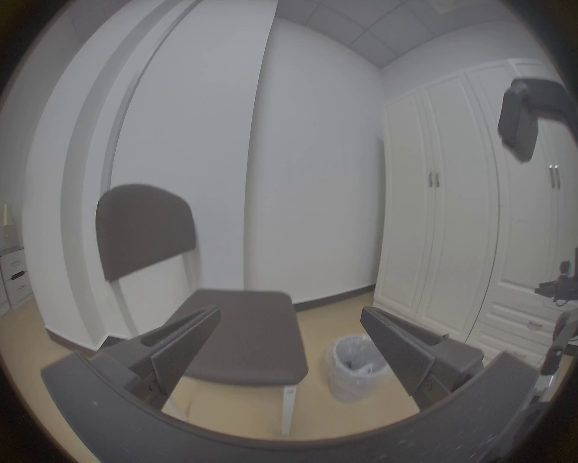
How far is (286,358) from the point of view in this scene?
0.911 feet

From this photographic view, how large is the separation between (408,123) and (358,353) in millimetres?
1460

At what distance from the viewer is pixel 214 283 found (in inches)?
24.41

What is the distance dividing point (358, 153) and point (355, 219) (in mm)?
584

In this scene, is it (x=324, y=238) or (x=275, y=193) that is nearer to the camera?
(x=275, y=193)

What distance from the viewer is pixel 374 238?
1.368 metres

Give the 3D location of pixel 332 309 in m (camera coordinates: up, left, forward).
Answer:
(-0.640, -0.360, 1.179)

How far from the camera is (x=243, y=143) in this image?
23.68 inches

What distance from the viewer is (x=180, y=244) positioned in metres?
0.436

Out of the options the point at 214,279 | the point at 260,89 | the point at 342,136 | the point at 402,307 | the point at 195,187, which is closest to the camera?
the point at 195,187

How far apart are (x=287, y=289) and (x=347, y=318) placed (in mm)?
514

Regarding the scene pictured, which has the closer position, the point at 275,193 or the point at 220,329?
the point at 220,329

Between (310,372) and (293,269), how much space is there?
0.642 meters

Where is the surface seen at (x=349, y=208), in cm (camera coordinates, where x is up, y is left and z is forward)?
(19.3, -49.1, 120.3)

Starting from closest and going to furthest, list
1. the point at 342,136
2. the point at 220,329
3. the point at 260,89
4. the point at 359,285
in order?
the point at 220,329
the point at 260,89
the point at 342,136
the point at 359,285

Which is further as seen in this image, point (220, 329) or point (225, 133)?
point (225, 133)

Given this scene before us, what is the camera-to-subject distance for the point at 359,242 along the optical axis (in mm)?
1293

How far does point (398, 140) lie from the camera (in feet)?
3.026

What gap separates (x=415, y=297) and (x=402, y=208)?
635 mm

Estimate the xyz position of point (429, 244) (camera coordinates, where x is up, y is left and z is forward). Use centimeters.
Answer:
(-8.0, -89.2, 77.7)

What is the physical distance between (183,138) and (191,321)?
0.722 meters

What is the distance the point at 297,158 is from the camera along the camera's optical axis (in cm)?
99.1

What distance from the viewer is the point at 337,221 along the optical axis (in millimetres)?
1170
